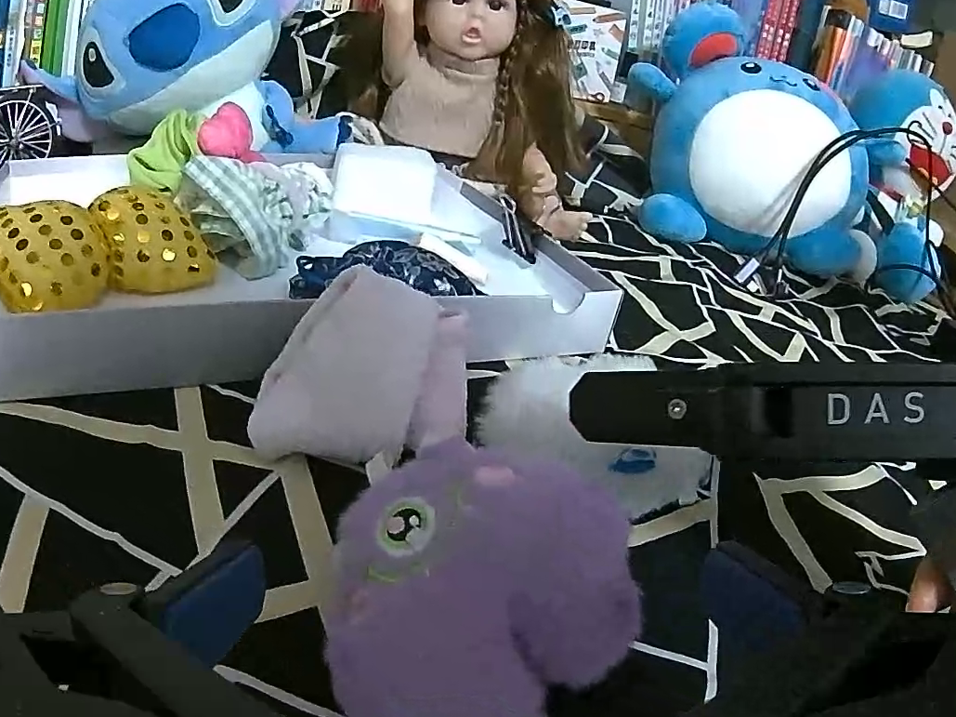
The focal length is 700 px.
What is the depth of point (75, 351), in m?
0.217
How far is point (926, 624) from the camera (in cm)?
7.5
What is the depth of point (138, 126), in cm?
40.5
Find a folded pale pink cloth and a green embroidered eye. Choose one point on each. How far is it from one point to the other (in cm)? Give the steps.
Folded pale pink cloth: pixel (355, 370), depth ≈ 20.8 cm
Green embroidered eye: pixel (407, 526), depth ≈ 15.7 cm
Difference in the image plane ≈ 4.3 cm
Depth difference = 20.8 - 15.7 = 5.1 cm
Distance = √(difference in the image plane² + depth difference²) = √(4.3² + 5.1²) = 6.7 cm
